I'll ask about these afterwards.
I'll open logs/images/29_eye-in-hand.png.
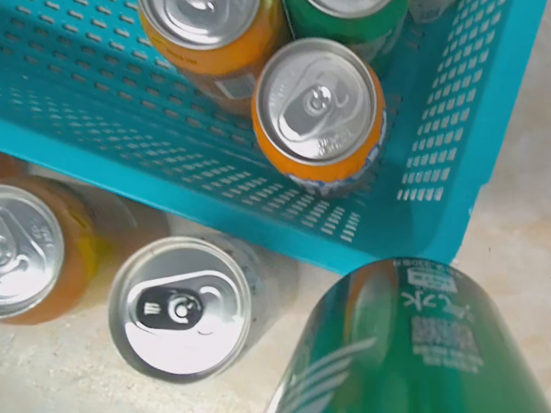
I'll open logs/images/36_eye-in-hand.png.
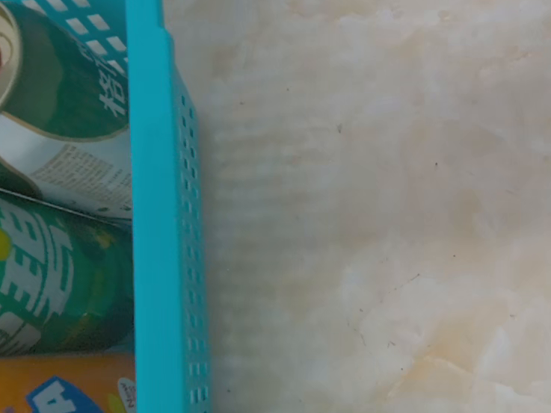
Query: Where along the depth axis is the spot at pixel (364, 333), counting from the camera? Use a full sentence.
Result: The depth of the spot at pixel (364, 333) is 25.7cm.
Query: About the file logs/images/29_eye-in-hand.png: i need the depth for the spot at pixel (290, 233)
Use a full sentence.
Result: The z-distance from the camera to the spot at pixel (290, 233) is 24.3cm.
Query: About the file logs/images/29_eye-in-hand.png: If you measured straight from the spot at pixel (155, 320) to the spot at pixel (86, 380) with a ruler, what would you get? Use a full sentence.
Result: The direct distance between the spot at pixel (155, 320) and the spot at pixel (86, 380) works out to 18.4cm.
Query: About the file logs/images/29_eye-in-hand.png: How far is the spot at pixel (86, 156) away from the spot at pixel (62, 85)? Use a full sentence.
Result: Taking depth into account, the spot at pixel (86, 156) and the spot at pixel (62, 85) are 12.9cm apart.
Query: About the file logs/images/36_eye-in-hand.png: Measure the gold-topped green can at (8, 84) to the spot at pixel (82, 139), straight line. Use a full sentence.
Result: The straight-line distance between the gold-topped green can at (8, 84) and the spot at pixel (82, 139) is 3.0cm.
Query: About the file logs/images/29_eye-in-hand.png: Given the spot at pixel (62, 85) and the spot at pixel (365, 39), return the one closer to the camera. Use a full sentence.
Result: Comparing how far the spot at pixel (62, 85) and the spot at pixel (365, 39) are from the camera, the nearer is the spot at pixel (365, 39).
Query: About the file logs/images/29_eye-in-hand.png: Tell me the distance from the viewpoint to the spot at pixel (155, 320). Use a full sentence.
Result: The range from the camera to the spot at pixel (155, 320) is 21.4cm.
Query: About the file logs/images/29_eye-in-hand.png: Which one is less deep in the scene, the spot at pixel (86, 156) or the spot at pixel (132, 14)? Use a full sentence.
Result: Of the spot at pixel (86, 156) and the spot at pixel (132, 14), the lower depth value goes to the spot at pixel (86, 156).
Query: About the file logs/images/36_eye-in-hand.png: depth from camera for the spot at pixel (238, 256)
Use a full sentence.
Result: Relative to the camera, the spot at pixel (238, 256) sits at a depth of 28.8cm.
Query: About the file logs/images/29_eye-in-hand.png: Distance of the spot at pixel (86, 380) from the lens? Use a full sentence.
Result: The spot at pixel (86, 380) is at a depth of 37.0cm.
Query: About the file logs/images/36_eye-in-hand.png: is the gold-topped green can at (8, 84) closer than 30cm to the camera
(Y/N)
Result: Y
